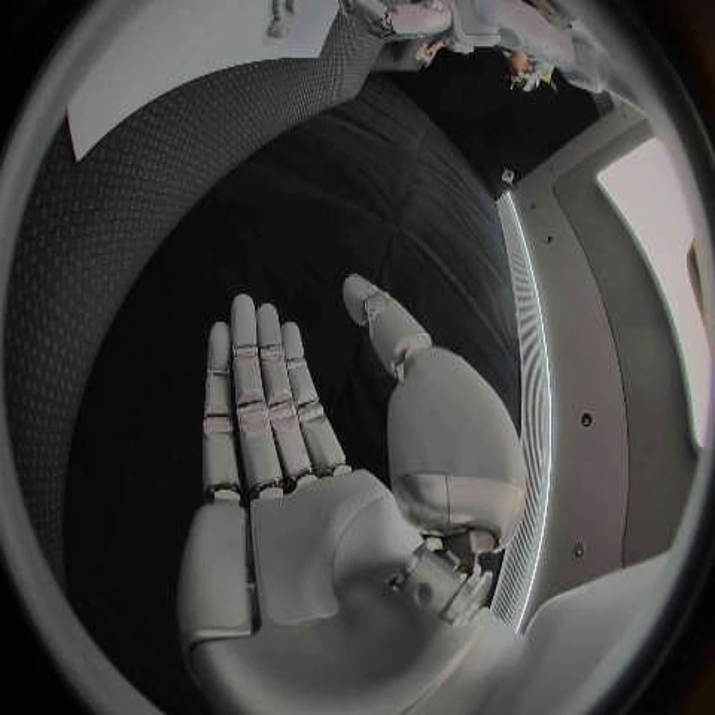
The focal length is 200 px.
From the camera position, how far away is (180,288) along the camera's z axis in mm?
181

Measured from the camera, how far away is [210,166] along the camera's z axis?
175 millimetres

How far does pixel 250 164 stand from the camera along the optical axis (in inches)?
9.40

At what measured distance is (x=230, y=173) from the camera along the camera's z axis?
22.1cm

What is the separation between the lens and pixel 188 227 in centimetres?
18.8

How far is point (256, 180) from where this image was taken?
0.785 feet

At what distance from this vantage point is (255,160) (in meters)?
0.243

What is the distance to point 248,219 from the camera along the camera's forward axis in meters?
0.228

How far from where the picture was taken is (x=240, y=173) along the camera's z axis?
229mm
